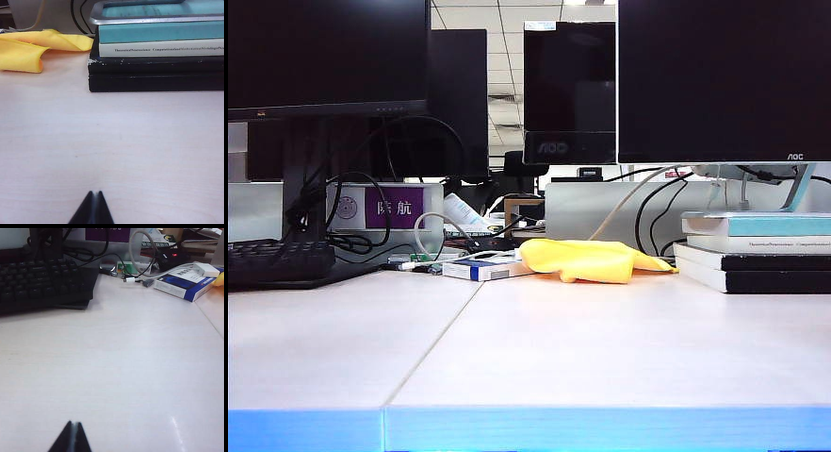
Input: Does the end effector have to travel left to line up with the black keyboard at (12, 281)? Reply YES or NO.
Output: YES.
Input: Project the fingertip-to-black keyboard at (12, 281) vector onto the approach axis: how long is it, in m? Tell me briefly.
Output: About 0.326 metres along the axis.
